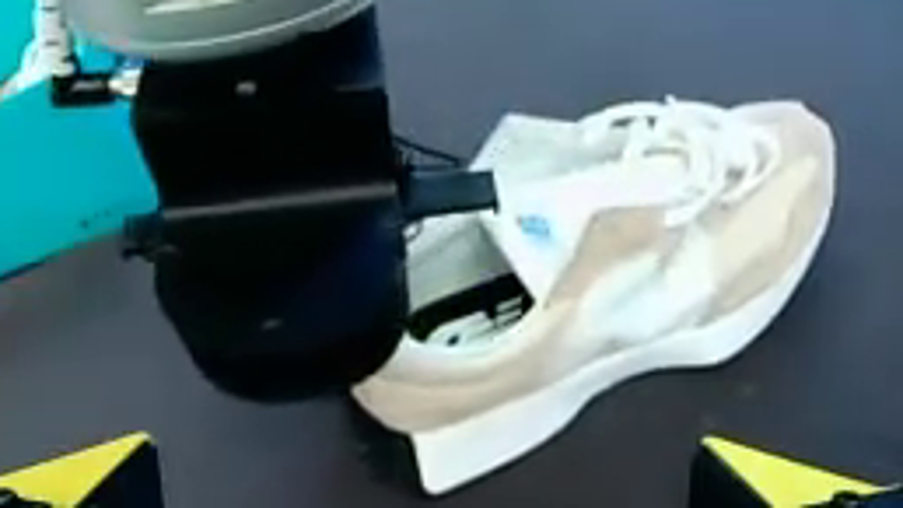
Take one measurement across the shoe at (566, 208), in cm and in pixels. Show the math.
Real size ~ 12.7 cm
Opposite edges: (523, 118), (644, 371)
Size in pixels = sqrt((644 - 523)**2 + (371 - 118)**2) = 280 px
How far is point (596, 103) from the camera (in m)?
0.512
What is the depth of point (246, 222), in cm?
19.5
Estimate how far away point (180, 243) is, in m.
0.192
